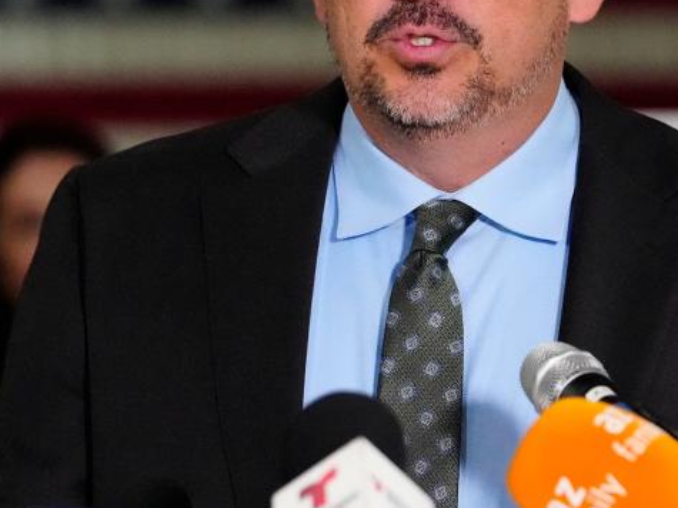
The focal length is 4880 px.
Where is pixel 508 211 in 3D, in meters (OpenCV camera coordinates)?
(0.16, -0.04, 4.67)

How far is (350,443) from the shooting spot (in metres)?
3.23

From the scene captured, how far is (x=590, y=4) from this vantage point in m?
4.95

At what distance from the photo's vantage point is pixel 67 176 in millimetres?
4673

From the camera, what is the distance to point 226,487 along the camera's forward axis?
4.40 meters

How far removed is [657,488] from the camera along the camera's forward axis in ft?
10.9

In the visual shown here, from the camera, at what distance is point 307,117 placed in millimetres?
4872

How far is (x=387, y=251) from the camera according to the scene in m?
4.68

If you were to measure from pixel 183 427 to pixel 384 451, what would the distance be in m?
1.11

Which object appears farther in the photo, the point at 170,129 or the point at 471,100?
the point at 170,129

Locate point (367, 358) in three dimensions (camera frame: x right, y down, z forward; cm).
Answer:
(3, 10, 453)

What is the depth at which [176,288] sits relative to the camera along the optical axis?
4581 millimetres

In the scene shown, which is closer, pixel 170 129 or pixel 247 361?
pixel 247 361

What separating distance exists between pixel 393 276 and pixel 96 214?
0.94ft

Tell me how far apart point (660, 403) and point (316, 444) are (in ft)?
3.68

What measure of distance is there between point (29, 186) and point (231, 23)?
3622 mm

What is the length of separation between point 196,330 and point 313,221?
20 centimetres

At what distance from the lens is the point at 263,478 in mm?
4367

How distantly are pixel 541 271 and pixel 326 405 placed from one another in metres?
1.25

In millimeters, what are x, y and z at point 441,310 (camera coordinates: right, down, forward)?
(95, 52, 4520)
